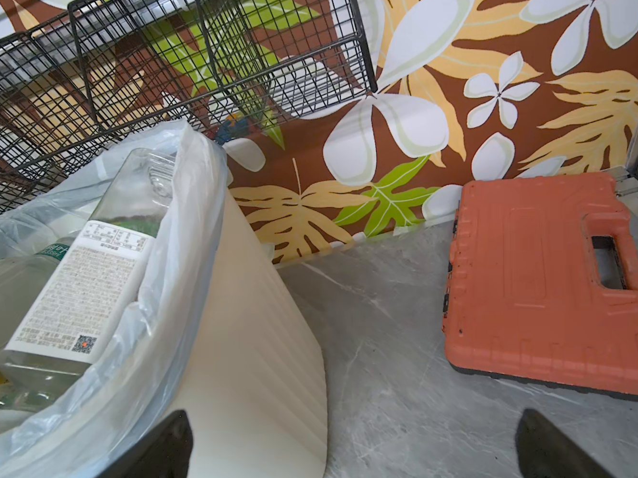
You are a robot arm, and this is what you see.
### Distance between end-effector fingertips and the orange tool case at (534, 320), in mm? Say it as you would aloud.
three hundred two millimetres

